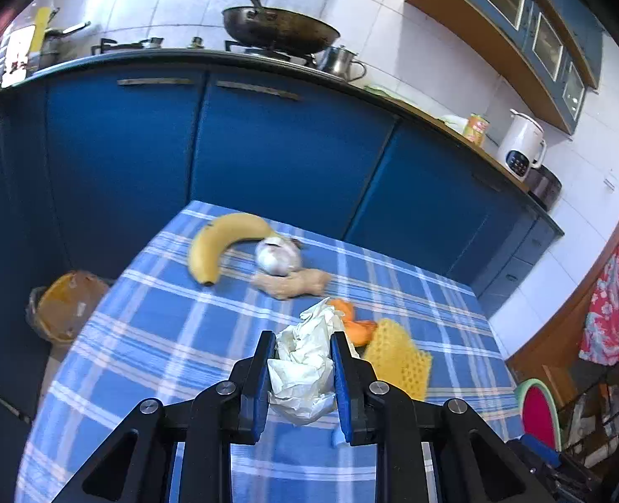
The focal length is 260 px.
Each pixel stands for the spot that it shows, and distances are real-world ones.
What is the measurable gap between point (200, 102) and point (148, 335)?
40.1 centimetres

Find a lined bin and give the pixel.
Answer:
[62,305]

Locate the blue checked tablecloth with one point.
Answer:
[165, 341]

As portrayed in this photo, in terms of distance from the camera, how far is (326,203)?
22.84 inches

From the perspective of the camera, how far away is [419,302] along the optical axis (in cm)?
35.7

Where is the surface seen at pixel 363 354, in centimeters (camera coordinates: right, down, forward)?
(5.6, 10.4, 24.5)

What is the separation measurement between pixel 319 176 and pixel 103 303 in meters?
0.458

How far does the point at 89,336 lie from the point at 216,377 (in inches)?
5.16

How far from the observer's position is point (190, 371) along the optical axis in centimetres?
18.3

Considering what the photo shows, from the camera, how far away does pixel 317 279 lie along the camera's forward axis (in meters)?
0.297

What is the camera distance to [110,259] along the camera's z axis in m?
0.519

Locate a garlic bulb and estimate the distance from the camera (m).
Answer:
(278, 255), 0.298 m

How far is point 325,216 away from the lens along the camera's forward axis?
603mm

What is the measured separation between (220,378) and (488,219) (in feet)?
2.931

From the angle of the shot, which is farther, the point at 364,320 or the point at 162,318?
the point at 364,320

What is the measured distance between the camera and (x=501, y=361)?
30.7 centimetres

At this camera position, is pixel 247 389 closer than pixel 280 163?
Yes

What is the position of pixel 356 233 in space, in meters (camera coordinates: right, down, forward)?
(0.120, -0.048, 0.651)

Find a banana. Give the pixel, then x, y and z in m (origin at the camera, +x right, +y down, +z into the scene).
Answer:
(223, 243), at (-0.104, -0.011, 0.301)

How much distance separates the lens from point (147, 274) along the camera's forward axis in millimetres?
247

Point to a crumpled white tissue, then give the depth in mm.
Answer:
(304, 371), 96 mm

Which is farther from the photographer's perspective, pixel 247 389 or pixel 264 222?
pixel 264 222
